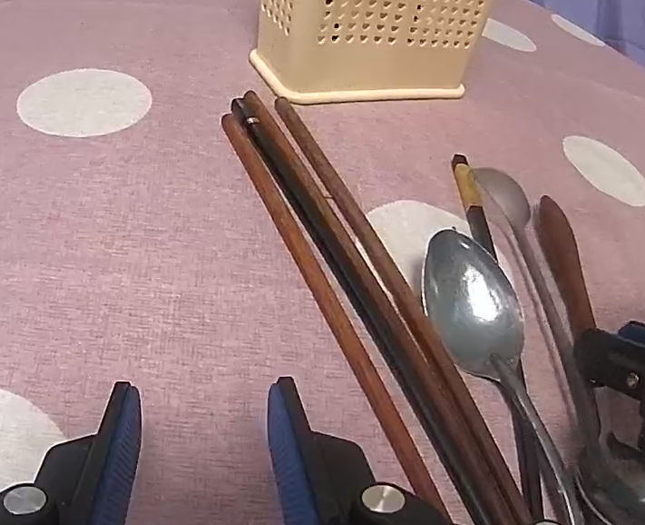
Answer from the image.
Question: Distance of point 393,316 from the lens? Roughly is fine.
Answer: roughly 8 in

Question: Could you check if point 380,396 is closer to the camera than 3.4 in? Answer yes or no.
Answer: no

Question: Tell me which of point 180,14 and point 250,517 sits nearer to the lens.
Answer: point 250,517

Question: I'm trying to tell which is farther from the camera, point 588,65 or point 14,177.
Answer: point 588,65

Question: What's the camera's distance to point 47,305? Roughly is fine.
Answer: roughly 7 in

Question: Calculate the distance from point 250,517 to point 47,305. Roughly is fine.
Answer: roughly 4 in

